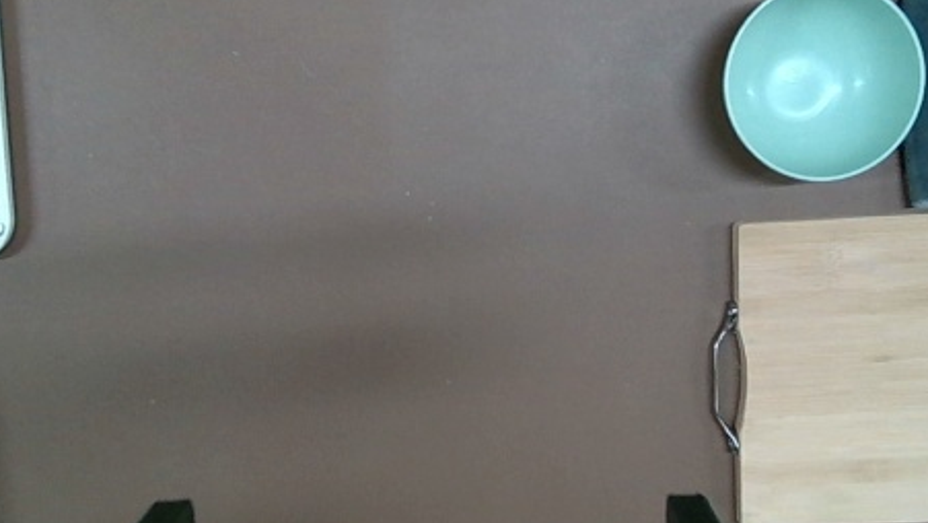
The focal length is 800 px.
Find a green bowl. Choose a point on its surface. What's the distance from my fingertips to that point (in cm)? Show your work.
Where the fingertips would meet: at (433, 509), depth ≈ 16.4 cm
Green bowl: at (826, 62), depth ≈ 56.3 cm
Forward = object depth − fingertip depth = 56.3 − 16.4 = 39.9 cm
Right of the fingertips ≈ 25.2 cm
Down from the fingertips ≈ -17.1 cm
Straight-line distance = √(forward² + right² + down²) = √(39.9² + 25.2² + (-17.1)²) = 50.2 cm
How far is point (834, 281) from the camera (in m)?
0.58
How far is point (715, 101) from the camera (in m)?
0.58
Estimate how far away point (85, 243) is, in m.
0.61
